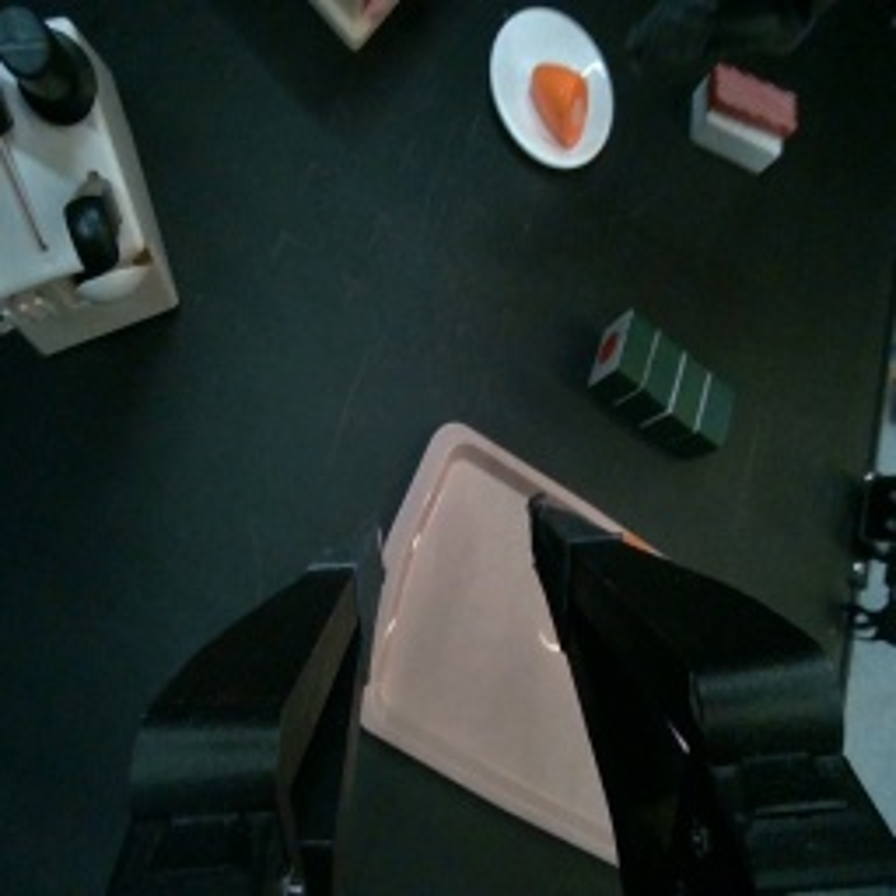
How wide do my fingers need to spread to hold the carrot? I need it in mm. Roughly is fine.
Approx. 36 millimetres.
